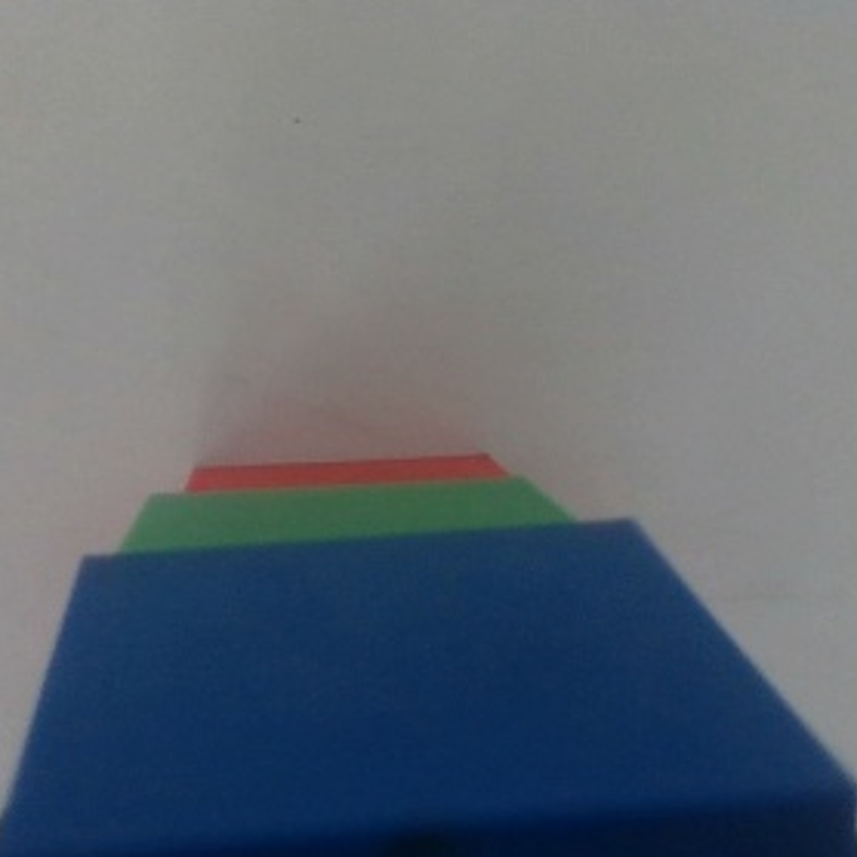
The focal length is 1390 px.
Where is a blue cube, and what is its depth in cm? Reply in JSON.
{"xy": [417, 753], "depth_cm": 10.2}
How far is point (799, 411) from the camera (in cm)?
23.2
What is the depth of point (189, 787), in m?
0.098
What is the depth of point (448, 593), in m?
0.140
